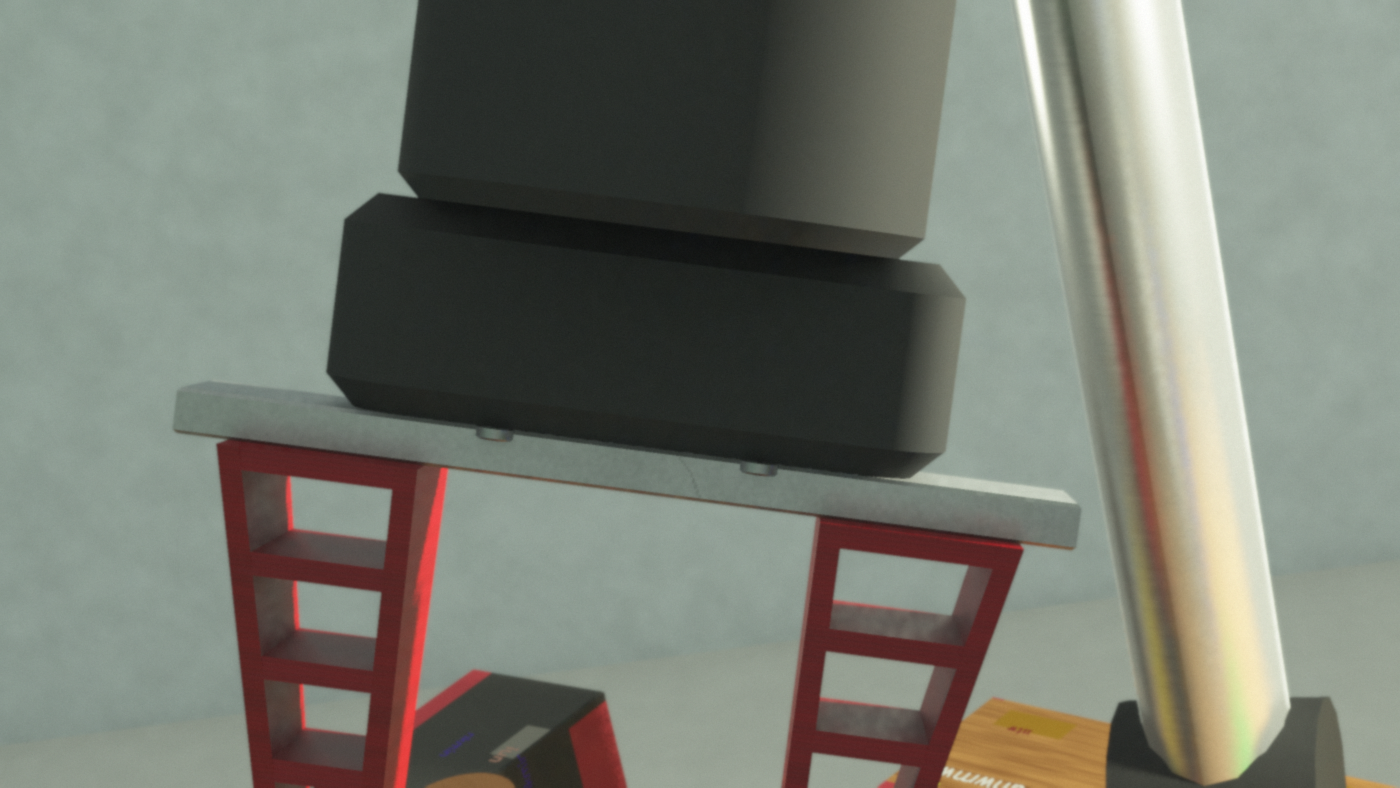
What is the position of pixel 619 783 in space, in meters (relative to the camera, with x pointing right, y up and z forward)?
(-0.030, -0.145, 0.971)

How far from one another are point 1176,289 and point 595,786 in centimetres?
34.9

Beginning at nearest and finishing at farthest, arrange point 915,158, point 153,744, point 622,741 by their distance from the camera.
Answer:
point 915,158 < point 622,741 < point 153,744

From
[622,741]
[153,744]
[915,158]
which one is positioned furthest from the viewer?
[153,744]

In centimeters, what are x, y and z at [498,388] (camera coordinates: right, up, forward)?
(-2.5, 0.1, 32.9)

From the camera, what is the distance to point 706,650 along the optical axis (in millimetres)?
3252

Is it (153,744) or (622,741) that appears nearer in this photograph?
(622,741)

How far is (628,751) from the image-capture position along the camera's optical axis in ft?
10.00

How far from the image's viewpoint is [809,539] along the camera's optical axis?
317.9 centimetres

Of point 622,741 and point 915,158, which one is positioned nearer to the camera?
point 915,158

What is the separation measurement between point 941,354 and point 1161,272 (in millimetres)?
389

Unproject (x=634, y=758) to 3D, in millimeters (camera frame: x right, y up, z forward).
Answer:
(-76, -424, 3029)

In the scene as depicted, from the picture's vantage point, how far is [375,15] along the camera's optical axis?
3.00 meters

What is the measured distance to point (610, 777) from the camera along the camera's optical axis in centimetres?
96.7

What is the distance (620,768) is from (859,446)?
0.66 meters

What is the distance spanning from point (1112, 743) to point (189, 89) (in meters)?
2.42

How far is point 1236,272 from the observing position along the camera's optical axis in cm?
299.2

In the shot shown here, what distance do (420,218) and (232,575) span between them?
0.168ft

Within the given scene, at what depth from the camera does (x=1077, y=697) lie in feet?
9.67

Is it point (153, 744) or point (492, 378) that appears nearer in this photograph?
point (492, 378)

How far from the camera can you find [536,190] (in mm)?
308

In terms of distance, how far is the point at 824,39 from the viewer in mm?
308

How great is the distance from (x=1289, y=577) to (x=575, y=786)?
2.29 metres
